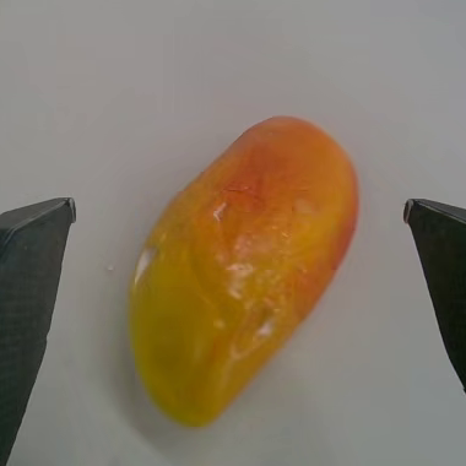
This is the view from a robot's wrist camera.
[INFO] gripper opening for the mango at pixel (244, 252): 5.6 centimeters
